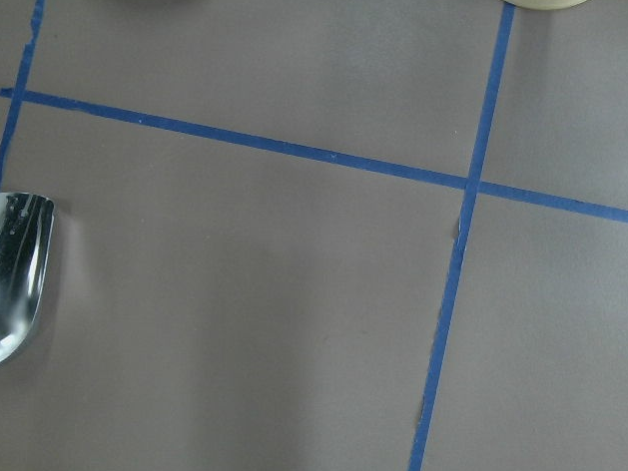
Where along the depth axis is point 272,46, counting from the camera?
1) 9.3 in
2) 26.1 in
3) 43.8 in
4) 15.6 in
4
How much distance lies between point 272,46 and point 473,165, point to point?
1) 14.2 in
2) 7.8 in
2
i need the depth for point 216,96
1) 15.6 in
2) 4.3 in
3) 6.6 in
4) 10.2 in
1
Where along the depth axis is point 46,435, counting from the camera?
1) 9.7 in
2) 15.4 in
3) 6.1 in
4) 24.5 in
2
